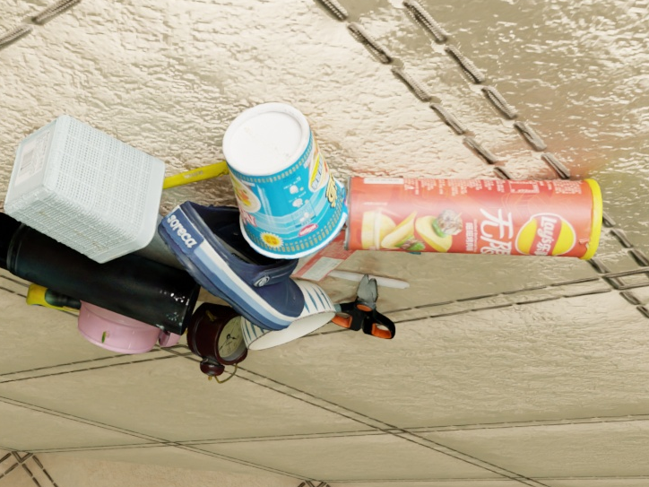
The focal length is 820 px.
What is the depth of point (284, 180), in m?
0.636
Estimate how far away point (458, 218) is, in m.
0.702
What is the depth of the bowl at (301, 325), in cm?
100.1
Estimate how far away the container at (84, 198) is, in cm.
73.8
